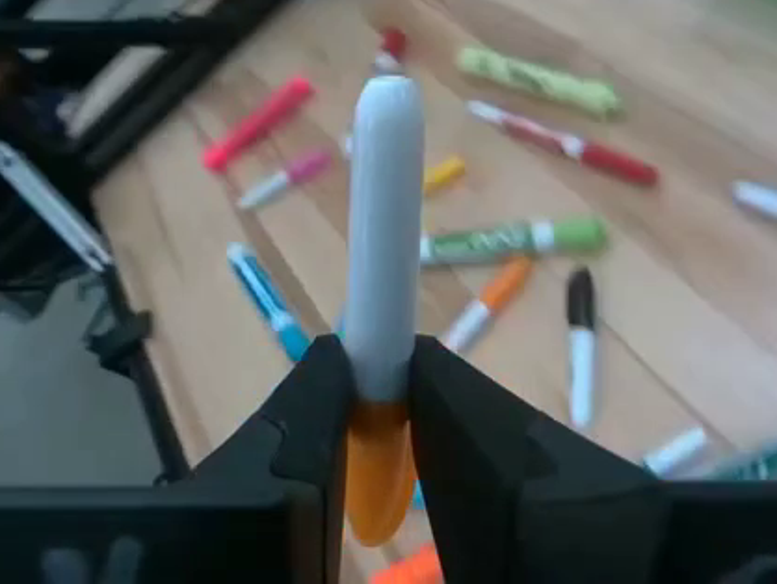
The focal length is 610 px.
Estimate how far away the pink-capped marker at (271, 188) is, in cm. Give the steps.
Real size ≈ 8.8 cm
Edge pixels: (239, 208), (328, 154)
Size in pixels = √((328 - 239)² + (208 - 154)²) = 104 px
Distance = focal length × real size / size in pixels = 610 × 8.8 / 104 = 51.6 cm
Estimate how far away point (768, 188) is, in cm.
31.6
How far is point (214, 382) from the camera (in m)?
0.45
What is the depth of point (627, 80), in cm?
38.2
